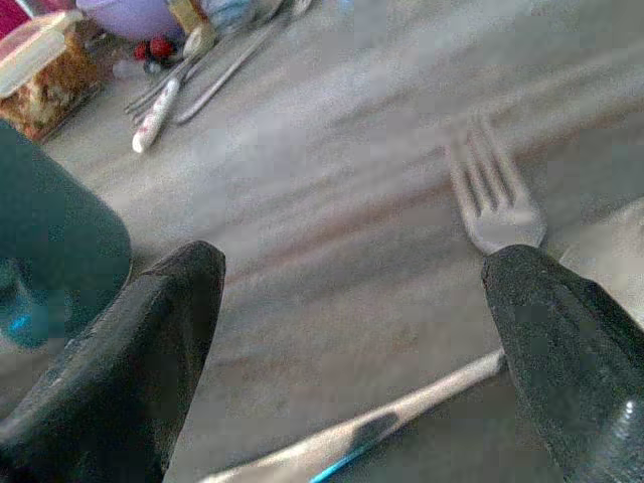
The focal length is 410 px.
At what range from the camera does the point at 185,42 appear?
1.230 feet

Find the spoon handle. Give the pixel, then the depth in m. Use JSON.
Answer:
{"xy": [404, 419], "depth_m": 0.113}

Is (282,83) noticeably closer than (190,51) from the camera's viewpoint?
Yes

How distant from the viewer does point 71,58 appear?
0.383 metres

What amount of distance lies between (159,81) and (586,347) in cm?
37.8

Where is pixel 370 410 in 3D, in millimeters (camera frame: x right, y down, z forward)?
(16, 53, 118)

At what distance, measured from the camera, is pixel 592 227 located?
12.3cm

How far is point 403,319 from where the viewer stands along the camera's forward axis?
131 mm

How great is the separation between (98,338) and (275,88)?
0.232 meters

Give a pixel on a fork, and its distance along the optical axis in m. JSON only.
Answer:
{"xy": [493, 196], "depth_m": 0.145}

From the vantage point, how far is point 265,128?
0.240 meters

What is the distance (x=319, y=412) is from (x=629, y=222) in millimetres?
110

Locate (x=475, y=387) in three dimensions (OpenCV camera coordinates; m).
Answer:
(0.044, 0.044, 0.110)

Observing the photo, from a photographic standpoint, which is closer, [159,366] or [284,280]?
[159,366]

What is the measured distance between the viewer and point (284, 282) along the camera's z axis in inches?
6.35

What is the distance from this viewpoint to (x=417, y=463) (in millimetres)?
105

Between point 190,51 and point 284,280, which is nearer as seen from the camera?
point 284,280

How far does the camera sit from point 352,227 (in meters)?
0.164
